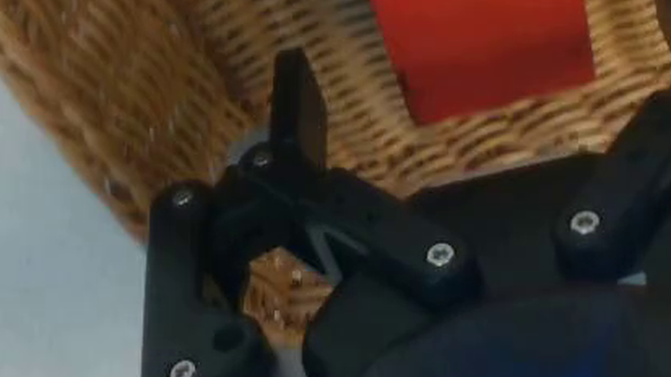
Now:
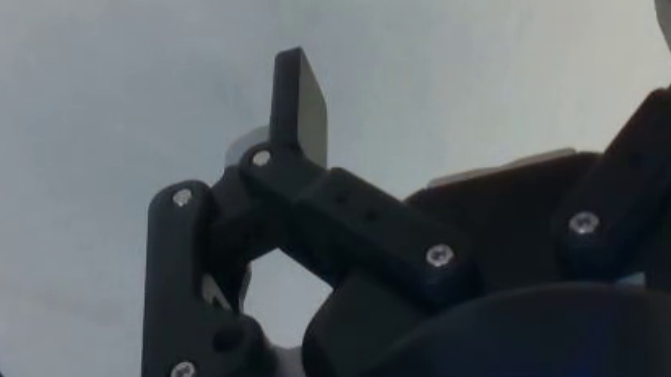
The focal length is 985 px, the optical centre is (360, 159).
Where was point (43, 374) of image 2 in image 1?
out of view
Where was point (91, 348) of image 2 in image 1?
out of view
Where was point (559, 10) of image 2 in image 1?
out of view
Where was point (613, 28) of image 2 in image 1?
out of view
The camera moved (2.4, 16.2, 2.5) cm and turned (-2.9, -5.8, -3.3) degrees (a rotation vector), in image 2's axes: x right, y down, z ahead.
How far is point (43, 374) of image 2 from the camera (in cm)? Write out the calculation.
Same point in image 1: out of view, so can't triangulate
Estimated depth ~ 66.6 cm
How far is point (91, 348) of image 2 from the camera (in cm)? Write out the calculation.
Same point in image 1: out of view, so can't triangulate
Estimated depth ~ 64.3 cm
